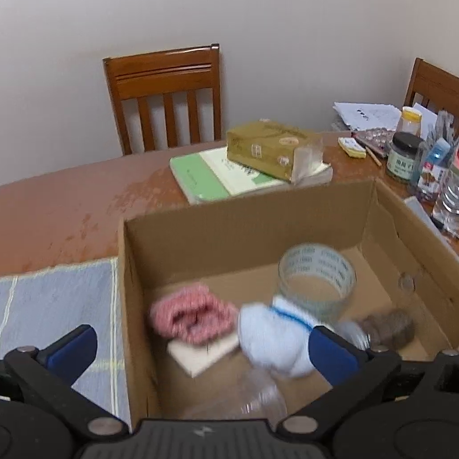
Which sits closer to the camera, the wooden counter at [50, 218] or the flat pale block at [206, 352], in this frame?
The flat pale block
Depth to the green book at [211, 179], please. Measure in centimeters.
~51.3 centimeters
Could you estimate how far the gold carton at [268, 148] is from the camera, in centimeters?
~47.4 centimeters
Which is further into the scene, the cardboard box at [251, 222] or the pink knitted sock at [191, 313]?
The cardboard box
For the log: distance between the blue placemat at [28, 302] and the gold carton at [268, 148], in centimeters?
~39.7 centimeters
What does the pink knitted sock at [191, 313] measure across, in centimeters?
~6.3 centimeters
